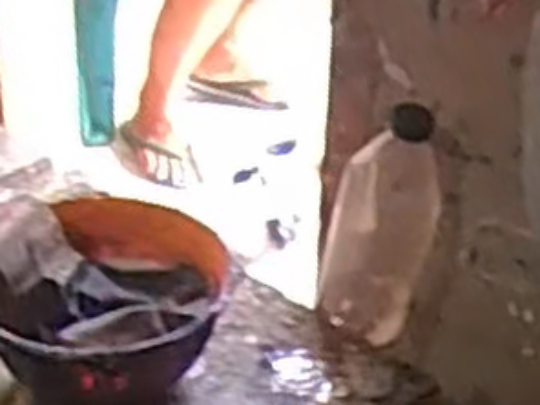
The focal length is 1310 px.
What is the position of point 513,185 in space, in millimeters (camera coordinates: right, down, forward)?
(162, -11, 859)

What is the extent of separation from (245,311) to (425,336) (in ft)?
0.431

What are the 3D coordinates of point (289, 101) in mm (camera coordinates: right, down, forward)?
(35, -178, 2302)

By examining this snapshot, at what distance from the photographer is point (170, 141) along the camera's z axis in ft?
6.794

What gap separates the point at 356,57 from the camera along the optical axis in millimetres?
901

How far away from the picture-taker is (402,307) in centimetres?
94.9

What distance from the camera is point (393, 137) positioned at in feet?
2.896

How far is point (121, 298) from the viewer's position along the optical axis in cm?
86.1

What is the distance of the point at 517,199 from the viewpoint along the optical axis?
0.864 m

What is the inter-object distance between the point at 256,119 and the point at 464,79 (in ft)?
4.904

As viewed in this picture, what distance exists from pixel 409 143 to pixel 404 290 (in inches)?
4.77

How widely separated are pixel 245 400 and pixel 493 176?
0.222m

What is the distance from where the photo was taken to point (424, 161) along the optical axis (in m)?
0.882

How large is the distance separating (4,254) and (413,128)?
11.07 inches

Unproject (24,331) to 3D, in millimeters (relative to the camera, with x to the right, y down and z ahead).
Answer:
(-150, 79, 820)

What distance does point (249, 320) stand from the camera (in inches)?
37.00

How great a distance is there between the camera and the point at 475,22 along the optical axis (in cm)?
83.7

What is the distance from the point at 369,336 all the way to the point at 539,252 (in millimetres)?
148
